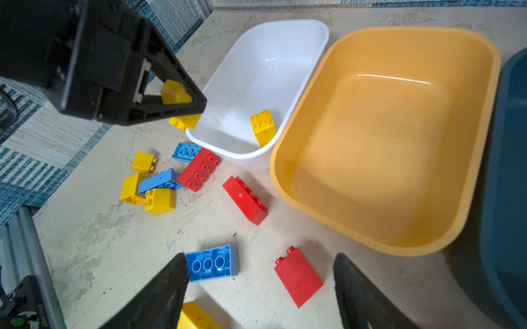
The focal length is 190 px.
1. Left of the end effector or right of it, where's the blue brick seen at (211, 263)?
Left
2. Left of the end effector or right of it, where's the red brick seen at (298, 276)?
Right
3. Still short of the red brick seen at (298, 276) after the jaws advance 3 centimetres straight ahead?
Yes
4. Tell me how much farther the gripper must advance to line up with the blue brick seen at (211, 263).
9.4 centimetres
